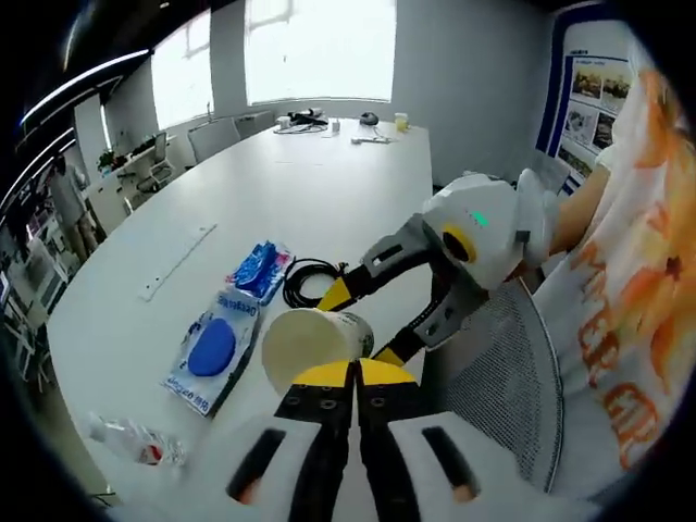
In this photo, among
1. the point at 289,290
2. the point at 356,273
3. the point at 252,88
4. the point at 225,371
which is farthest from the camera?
the point at 252,88

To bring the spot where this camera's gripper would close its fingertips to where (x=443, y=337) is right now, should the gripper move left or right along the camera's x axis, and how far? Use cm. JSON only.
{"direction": "right", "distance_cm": 7.1}

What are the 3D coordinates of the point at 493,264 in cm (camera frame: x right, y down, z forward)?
(8.0, 0.4, 11.6)

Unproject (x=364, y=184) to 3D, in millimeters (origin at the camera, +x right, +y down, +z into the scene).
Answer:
(32, -241, 722)

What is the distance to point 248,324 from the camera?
0.33 meters

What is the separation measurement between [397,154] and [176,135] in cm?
400.9

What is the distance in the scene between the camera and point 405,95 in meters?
1.76

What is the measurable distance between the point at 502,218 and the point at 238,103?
3298 mm

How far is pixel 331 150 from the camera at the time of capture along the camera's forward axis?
988mm

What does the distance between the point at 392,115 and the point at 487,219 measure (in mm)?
2338

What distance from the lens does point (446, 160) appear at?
2075mm

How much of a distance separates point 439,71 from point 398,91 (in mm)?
476

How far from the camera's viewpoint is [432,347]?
0.16 meters

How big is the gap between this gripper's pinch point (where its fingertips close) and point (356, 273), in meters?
0.07

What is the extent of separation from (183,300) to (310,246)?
0.30 metres

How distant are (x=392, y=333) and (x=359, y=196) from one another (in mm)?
435

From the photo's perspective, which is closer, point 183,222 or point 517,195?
point 517,195

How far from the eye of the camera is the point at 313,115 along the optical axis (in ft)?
4.75

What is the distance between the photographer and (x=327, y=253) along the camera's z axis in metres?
0.47

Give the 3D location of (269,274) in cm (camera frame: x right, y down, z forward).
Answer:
(-16.4, 3.1, 41.5)

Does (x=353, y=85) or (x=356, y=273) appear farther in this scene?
(x=353, y=85)

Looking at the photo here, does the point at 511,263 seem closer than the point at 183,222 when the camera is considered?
Yes

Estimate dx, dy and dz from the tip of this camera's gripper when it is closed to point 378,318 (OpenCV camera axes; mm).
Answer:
(42, 48, 242)

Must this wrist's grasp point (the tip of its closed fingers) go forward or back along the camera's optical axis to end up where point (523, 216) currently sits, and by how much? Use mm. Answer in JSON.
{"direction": "back", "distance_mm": 18}

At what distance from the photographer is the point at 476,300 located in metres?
0.16

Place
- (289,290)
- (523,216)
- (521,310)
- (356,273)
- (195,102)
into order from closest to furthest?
(523,216)
(356,273)
(521,310)
(289,290)
(195,102)

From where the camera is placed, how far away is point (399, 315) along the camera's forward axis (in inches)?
14.56
